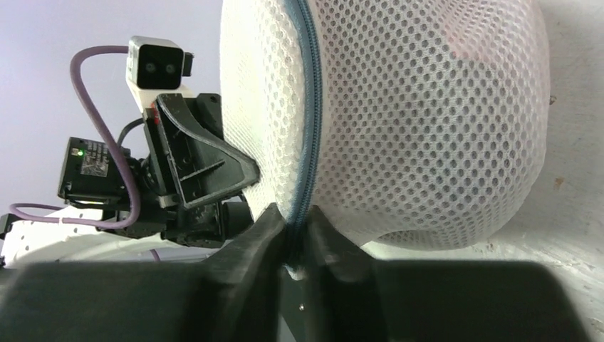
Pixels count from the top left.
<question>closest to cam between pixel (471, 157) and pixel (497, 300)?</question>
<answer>pixel (497, 300)</answer>
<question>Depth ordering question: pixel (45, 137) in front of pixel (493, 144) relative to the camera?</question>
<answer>No</answer>
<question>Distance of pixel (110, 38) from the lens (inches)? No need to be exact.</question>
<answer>I'd estimate 24 inches.</answer>
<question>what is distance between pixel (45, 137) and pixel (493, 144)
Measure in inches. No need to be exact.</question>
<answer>Best guess: 30 inches.</answer>
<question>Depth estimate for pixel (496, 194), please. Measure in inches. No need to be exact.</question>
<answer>Looks like 5 inches.</answer>
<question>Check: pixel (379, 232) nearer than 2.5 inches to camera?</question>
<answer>No</answer>
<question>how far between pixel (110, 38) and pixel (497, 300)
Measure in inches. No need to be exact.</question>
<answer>Approximately 30 inches.</answer>
